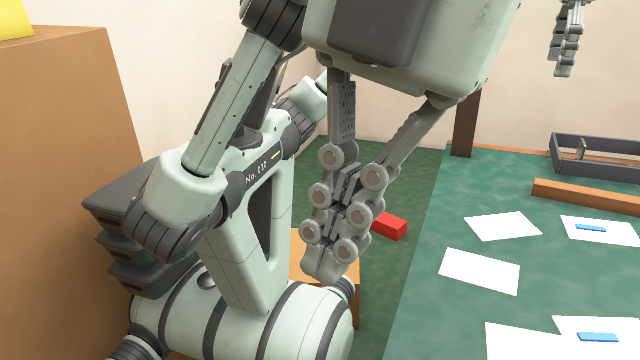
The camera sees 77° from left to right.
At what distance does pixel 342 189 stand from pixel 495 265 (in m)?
0.69

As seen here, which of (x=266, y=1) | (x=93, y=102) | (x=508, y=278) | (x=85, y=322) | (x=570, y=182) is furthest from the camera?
(x=570, y=182)

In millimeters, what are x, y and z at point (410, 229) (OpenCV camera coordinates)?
(496, 271, 2201)

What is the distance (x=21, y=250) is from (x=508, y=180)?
1.17 m

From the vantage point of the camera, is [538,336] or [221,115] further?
[538,336]

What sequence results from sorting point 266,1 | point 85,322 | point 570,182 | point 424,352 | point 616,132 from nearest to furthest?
1. point 266,1
2. point 424,352
3. point 85,322
4. point 570,182
5. point 616,132

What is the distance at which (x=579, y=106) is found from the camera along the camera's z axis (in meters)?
2.59

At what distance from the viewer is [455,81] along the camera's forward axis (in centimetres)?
16.1

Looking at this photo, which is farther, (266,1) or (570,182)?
(570,182)

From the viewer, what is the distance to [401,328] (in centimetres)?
67.5

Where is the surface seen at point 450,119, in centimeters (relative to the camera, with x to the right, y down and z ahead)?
(95.7, -44.4, 294.4)

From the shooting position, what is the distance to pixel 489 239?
86.9cm

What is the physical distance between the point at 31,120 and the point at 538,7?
2.67m

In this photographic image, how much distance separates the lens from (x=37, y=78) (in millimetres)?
805

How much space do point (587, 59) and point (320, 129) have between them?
1909 mm

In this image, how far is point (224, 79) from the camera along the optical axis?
0.49 meters

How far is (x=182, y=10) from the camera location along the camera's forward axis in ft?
5.59

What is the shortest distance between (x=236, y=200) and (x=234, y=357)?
1.361ft

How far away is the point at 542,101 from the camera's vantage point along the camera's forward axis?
8.728ft

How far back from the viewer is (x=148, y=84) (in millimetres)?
1592

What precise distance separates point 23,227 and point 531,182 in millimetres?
1209

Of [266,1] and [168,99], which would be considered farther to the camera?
[168,99]

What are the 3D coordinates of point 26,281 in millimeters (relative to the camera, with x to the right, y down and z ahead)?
(-620, 215, 848)
